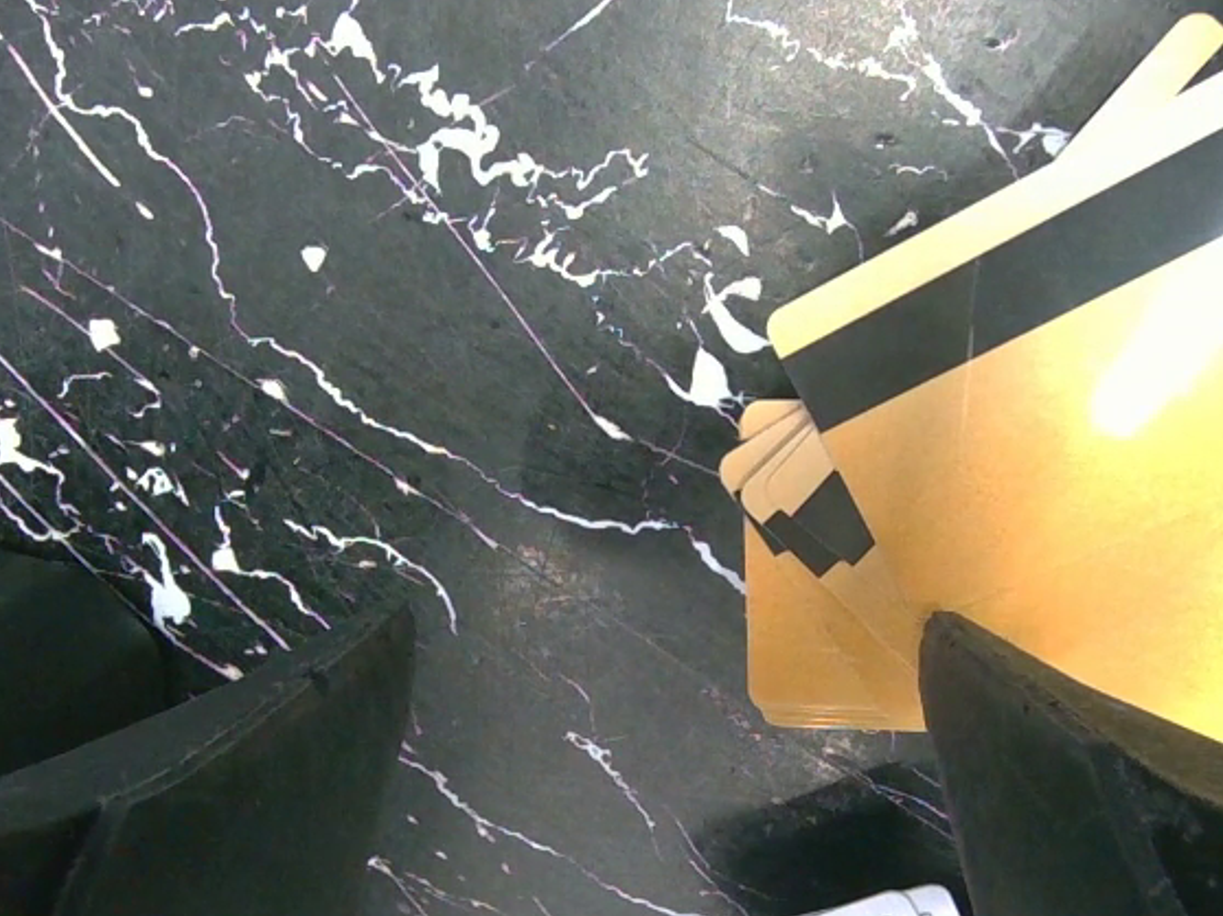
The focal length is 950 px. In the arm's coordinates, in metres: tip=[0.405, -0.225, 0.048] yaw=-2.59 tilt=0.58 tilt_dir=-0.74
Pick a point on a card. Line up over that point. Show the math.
Card: pixel (1134, 367)
Where the gripper would land: (689, 568)
Gap right in the picture ≈ 0.066 m
Gap up in the picture ≈ 0.043 m
Picture right, in the arm's axes = (cos(yaw), sin(yaw)) = (cos(-2.59), sin(-2.59)) = (-0.852, -0.524)
Picture up, in the arm's axes = (-sin(yaw), cos(yaw)) = (0.524, -0.852)
Move = gap right × picture right + gap up × picture up = 0.066 × (-0.852, -0.524) + 0.043 × (0.524, -0.852) = (-0.034, -0.071) m
Target = tip + move = (0.405, -0.225) + (-0.034, -0.071) = (0.371, -0.296) m
Distance to move = √((-0.034)² + (-0.071)²) = 0.079 m
Lined up already (within 0.02 m)? 0.079 ≥ 0.02, so no
